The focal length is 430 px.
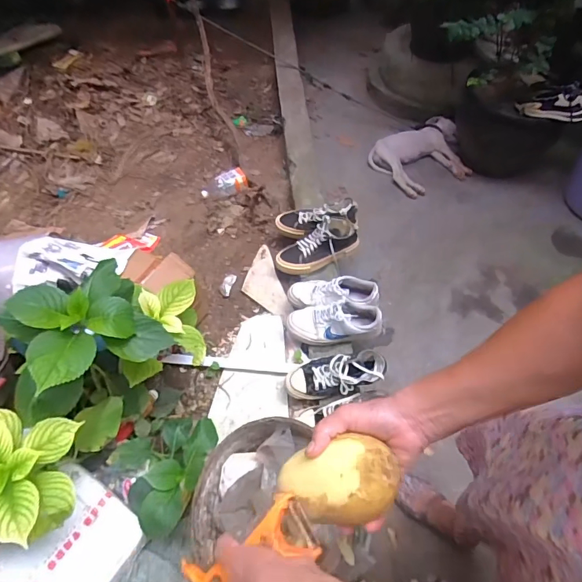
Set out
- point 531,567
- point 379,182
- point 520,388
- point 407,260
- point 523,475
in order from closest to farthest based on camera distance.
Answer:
point 520,388 < point 523,475 < point 531,567 < point 407,260 < point 379,182

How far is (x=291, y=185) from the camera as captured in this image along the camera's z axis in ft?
5.229

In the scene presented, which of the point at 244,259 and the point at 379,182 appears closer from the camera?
the point at 244,259

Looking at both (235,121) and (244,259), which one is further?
(235,121)

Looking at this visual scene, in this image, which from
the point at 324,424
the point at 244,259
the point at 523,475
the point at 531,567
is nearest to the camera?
the point at 324,424

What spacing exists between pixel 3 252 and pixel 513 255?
1.661 metres

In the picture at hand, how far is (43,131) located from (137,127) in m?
0.344

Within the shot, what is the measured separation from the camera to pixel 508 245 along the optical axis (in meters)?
1.599

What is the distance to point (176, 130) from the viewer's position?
1.759m

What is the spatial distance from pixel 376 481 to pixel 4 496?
0.664 meters

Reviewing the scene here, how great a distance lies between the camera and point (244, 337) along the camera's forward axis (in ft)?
4.252

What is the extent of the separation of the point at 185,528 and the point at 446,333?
0.934 meters

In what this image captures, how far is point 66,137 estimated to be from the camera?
1.691 metres

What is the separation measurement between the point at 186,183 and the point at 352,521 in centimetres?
145.8

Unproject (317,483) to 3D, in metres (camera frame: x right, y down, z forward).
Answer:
(0.029, 0.186, 0.447)

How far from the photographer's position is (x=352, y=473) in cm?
43.2

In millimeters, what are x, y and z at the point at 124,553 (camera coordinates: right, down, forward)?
(-332, 526, 966)

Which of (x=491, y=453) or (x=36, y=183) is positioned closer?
(x=491, y=453)

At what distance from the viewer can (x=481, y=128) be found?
6.074 ft

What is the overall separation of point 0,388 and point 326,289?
32.14 inches

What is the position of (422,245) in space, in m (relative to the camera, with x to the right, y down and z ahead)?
(0.533, -0.193, 1.676)

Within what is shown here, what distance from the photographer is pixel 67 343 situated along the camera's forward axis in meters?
0.812

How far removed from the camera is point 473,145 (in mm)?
1857
